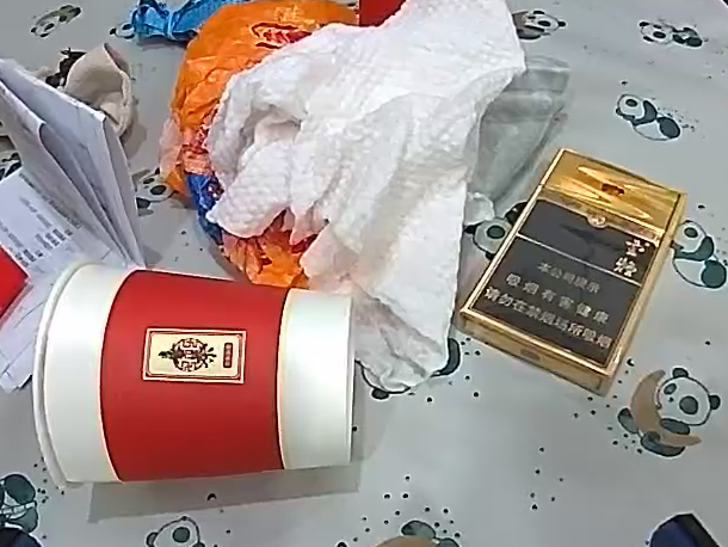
<question>Would the red paper cup at (156, 373) go between two walls 0.9 inches apart? (yes/no)</question>
<answer>No</answer>
<question>As seen in the photo, which lies farther from the camera: the black-and-gold cigarette pack at (561, 297) or the red paper cup at (156, 373)?</question>
<answer>Farther: the black-and-gold cigarette pack</answer>
<question>Depth of the orange plastic wrapper at (255, 29) from the viewer (inches)?</question>
<answer>I'd say 12.9 inches.</answer>
<question>Between the black-and-gold cigarette pack at (561, 297) and the white paper towel at (349, 136), what's the distance (inches)?</question>
<answer>Roughly 3.5 inches.</answer>
